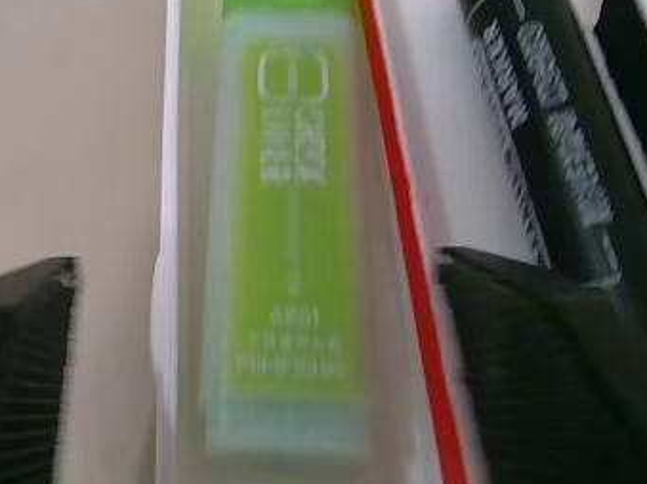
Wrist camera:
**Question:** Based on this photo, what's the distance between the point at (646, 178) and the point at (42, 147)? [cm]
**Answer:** Approx. 11.3 cm

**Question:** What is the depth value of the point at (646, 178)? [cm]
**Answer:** Approx. 14.6 cm

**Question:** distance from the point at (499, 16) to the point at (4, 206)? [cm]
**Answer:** Approx. 9.8 cm

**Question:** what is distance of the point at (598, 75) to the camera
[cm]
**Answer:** Approx. 13.4 cm

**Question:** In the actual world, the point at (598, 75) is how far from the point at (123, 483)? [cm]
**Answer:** Approx. 10.3 cm

